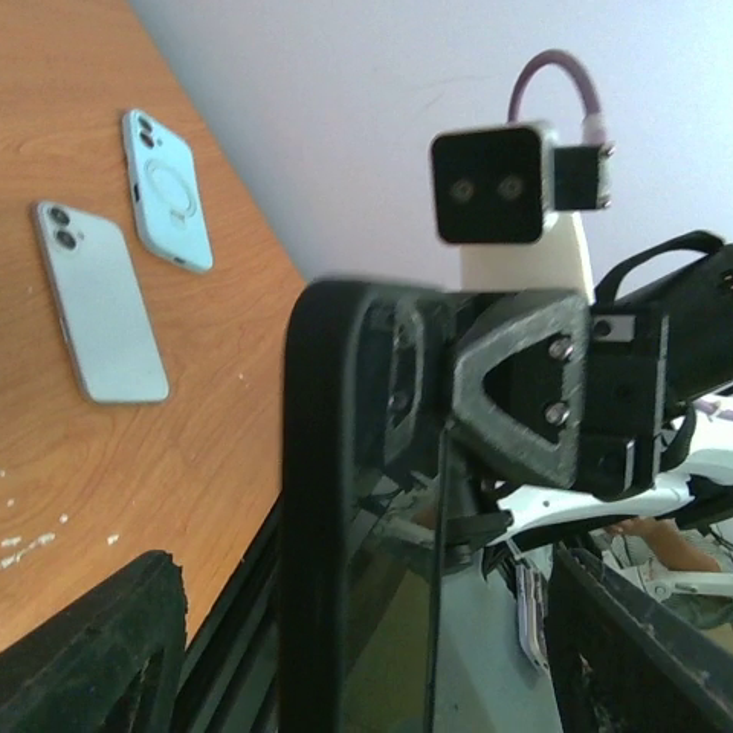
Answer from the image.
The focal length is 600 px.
### How far from the camera would you say the black phone seen at (x=364, y=495) is? A rough figure will do.
It's 10 cm away.

### which direction should the robot hand go, and how much, to face the black phone seen at (x=364, y=495) straight on
A rough figure will do.
Go 0 cm left and 1 cm up.

